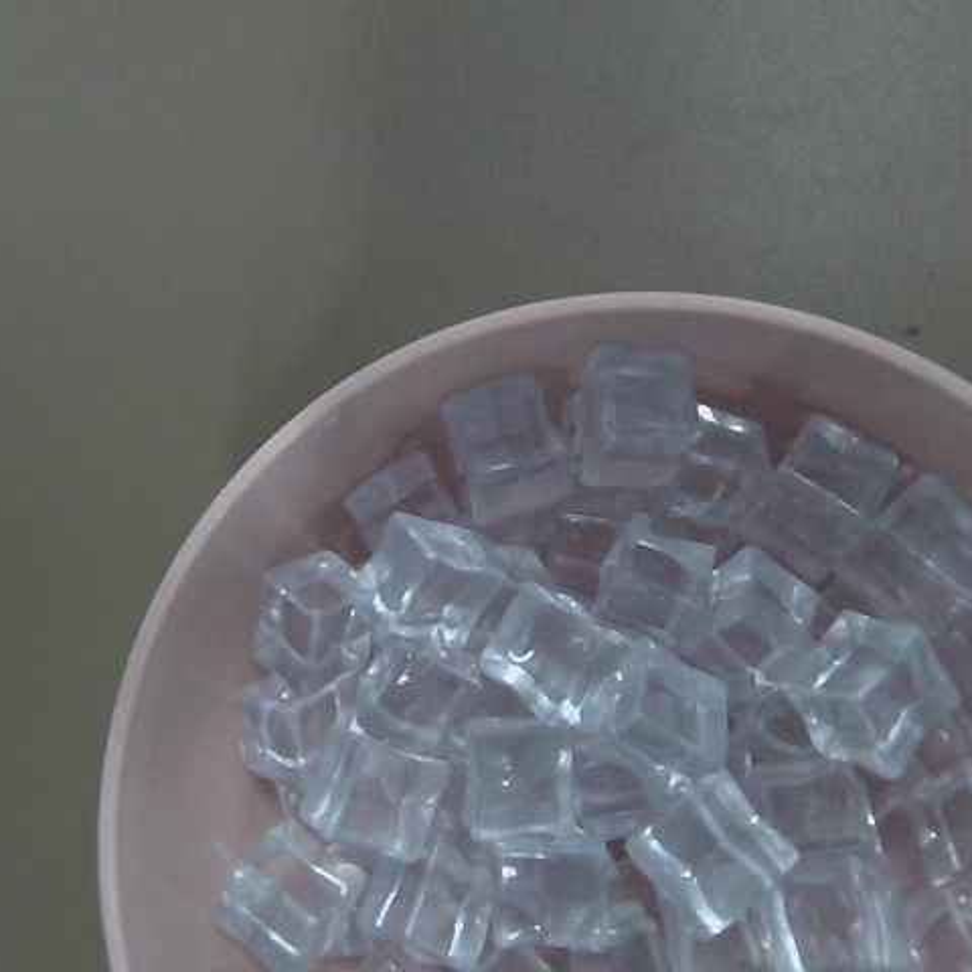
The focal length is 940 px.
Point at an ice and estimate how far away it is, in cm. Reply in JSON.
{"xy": [511, 456], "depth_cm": 20.1}
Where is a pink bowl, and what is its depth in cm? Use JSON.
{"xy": [183, 808], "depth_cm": 19.9}
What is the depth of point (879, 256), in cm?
26.4
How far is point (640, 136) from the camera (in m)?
0.28
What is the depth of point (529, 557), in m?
0.21
